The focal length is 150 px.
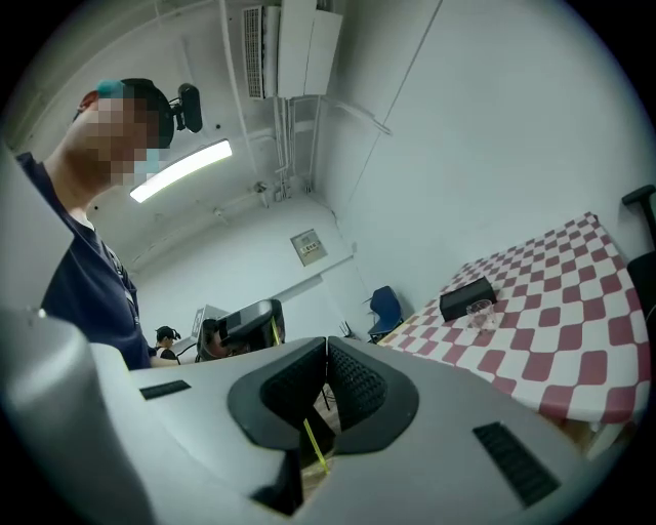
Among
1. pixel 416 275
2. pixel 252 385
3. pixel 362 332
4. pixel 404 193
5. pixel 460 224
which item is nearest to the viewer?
pixel 252 385

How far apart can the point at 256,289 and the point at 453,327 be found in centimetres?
244.8

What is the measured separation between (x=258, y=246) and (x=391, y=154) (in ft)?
7.533

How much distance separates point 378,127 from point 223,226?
9.050 feet

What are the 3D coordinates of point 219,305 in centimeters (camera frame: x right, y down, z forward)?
(-171.6, 69.2, 213.8)

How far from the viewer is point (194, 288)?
6.896ft

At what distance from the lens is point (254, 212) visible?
263.4cm

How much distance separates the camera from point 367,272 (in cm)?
255.2

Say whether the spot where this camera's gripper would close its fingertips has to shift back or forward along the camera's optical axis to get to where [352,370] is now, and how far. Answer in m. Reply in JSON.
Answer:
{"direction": "back", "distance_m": 0.029}

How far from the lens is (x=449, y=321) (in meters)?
0.567

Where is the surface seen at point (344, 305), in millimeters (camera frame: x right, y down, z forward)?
(290, 718, 2501)

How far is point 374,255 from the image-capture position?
228.5 cm

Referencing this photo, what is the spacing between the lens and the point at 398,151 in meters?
1.130

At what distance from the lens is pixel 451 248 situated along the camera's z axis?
1.132 metres

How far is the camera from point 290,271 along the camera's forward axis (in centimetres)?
249.1

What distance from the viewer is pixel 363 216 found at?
2.094m

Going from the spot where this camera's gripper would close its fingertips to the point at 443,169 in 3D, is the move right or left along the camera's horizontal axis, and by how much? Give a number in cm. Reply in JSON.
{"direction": "right", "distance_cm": 86.3}

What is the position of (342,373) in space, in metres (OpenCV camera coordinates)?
(0.010, 0.071, 0.085)

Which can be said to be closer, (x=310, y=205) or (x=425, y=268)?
(x=425, y=268)

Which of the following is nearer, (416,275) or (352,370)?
(352,370)

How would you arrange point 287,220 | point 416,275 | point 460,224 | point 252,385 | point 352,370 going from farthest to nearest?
point 287,220, point 416,275, point 460,224, point 352,370, point 252,385

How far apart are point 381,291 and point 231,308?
90.54 inches

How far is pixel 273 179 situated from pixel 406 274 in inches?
99.62

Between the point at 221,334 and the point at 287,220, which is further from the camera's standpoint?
the point at 287,220

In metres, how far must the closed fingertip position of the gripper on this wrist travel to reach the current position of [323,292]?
2.444

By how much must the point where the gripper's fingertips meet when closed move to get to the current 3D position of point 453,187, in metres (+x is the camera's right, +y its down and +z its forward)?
(0.933, -0.601, 0.779)

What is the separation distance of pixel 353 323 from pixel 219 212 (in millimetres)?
2777
